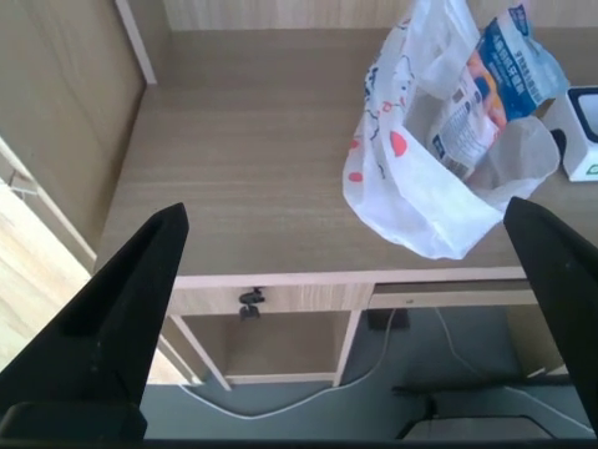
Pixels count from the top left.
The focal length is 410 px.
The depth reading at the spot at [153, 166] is 50.4 cm.
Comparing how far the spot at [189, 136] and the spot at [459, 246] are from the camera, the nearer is the spot at [459, 246].
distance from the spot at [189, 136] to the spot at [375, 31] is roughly 35.6 cm
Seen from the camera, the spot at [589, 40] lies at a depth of 67.3 cm.
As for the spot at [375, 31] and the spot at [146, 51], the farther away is the spot at [375, 31].
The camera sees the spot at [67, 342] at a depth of 7.8 cm.
